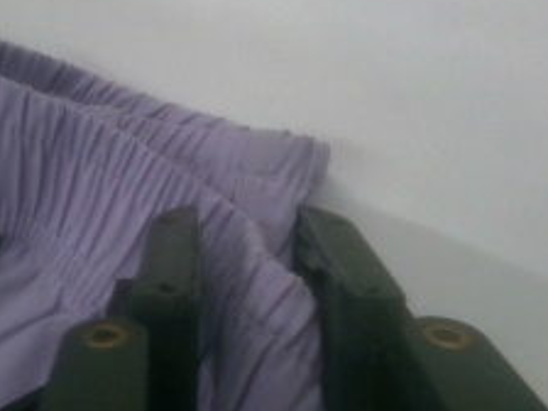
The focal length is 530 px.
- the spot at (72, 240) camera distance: 4 in
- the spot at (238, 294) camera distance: 3 in
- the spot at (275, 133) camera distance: 4 in
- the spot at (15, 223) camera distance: 4 in
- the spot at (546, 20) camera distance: 5 in
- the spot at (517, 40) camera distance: 5 in
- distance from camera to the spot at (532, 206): 5 in
